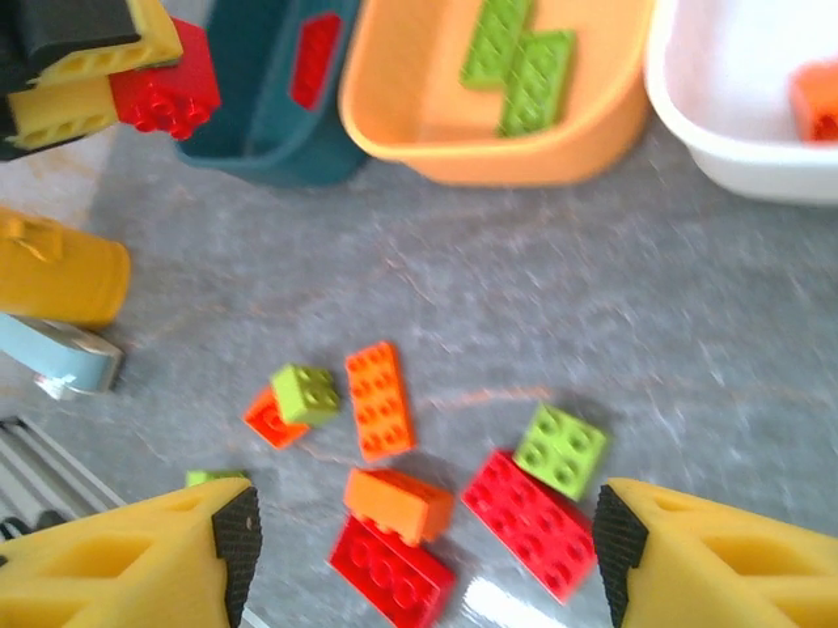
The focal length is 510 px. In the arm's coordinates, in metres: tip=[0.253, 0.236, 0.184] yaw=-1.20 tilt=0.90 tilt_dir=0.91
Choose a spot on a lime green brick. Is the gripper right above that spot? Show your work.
Lime green brick: pixel (559, 452)
Where the gripper would land: (627, 474)
Offset right in the picture ≈ -0.024 m
Offset up in the picture ≈ 0.010 m
Picture right, in the arm's axes = (cos(yaw), sin(yaw)) = (cos(-1.20), sin(-1.20)) = (0.362, -0.932)
Picture up, in the arm's axes = (-sin(yaw), cos(yaw)) = (0.932, 0.362)
Move = offset right · picture right + offset up · picture up = -0.024 · (0.362, -0.932) + 0.010 · (0.932, 0.362) = (0.001, 0.026) m
New position = tip + move = (0.253, 0.236) + (0.001, 0.026) = (0.254, 0.262) m
Distance to move = √(0.001² + 0.026²) = 0.026 m
Lined up (within 0.02 m)? 0.026 ≥ 0.02, so no
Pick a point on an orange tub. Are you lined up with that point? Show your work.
Orange tub: pixel (409, 111)
Where the gripper would land: (627, 474)
Offset right in the picture ≈ -0.107 m
Offset up in the picture ≈ 0.224 m
Picture right, in the arm's axes = (cos(yaw), sin(yaw)) = (cos(-1.20), sin(-1.20)) = (0.362, -0.932)
Picture up, in the arm's axes = (-sin(yaw), cos(yaw)) = (0.932, 0.362)
Move = offset right · picture right + offset up · picture up = -0.107 · (0.362, -0.932) + 0.224 · (0.932, 0.362) = (0.170, 0.181) m
New position = tip + move = (0.253, 0.236) + (0.170, 0.181) = (0.423, 0.417) m
Distance to move = √(0.170² + 0.181²) = 0.248 m
Lined up (within 0.02 m)? 0.248 ≥ 0.02, so no
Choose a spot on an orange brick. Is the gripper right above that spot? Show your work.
Orange brick: pixel (388, 497)
Where the gripper would land: (627, 474)
Offset right in the picture ≈ -0.109 m
Offset up in the picture ≈ -0.011 m
Picture right, in the arm's axes = (cos(yaw), sin(yaw)) = (cos(-1.20), sin(-1.20)) = (0.362, -0.932)
Picture up, in the arm's axes = (-sin(yaw), cos(yaw)) = (0.932, 0.362)
Move = offset right · picture right + offset up · picture up = -0.109 · (0.362, -0.932) + (-0.011) · (0.932, 0.362) = (-0.050, 0.098) m
New position = tip + move = (0.253, 0.236) + (-0.050, 0.098) = (0.203, 0.334) m
Distance to move = √((-0.050)² + 0.098²) = 0.110 m
Lined up (within 0.02 m)? 0.110 ≥ 0.02, so no
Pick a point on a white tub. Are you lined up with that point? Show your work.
White tub: pixel (723, 58)
Where the gripper would land: (627, 474)
Offset right in the picture ≈ 0.066 m
Offset up in the picture ≈ 0.192 m
Picture right, in the arm's axes = (cos(yaw), sin(yaw)) = (cos(-1.20), sin(-1.20)) = (0.362, -0.932)
Picture up, in the arm's axes = (-sin(yaw), cos(yaw)) = (0.932, 0.362)
Move = offset right · picture right + offset up · picture up = 0.066 · (0.362, -0.932) + 0.192 · (0.932, 0.362) = (0.203, 0.008) m
New position = tip + move = (0.253, 0.236) + (0.203, 0.008) = (0.456, 0.244) m
Distance to move = √(0.203² + 0.008²) = 0.203 m
Lined up (within 0.02 m)? 0.203 ≥ 0.02, so no
